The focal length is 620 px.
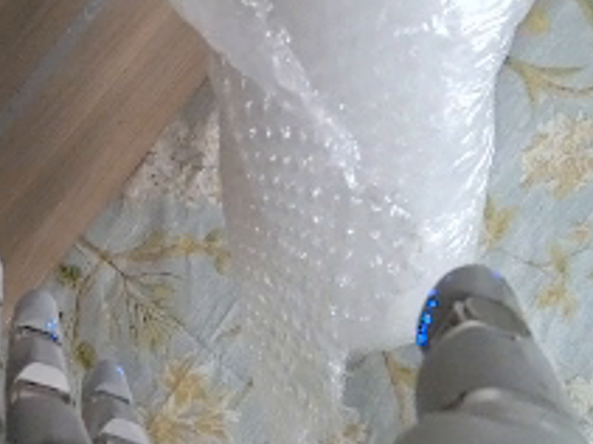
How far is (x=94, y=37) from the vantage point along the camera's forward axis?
0.450 metres

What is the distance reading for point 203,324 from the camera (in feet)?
2.084

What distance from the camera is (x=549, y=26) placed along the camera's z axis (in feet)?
2.341

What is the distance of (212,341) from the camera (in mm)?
632

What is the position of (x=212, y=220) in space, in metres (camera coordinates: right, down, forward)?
(-0.090, -0.001, 0.660)

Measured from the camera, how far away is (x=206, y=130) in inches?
26.95

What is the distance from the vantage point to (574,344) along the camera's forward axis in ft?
2.198

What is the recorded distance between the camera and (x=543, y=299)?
673mm

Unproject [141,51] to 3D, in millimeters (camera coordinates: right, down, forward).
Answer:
(-132, -132, 532)

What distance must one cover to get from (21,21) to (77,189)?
0.733ft

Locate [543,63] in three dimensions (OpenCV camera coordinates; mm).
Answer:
(219, -133, 708)

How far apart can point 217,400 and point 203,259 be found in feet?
0.442

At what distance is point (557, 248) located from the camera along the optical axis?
68.4cm

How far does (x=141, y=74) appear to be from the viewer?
1.826 ft
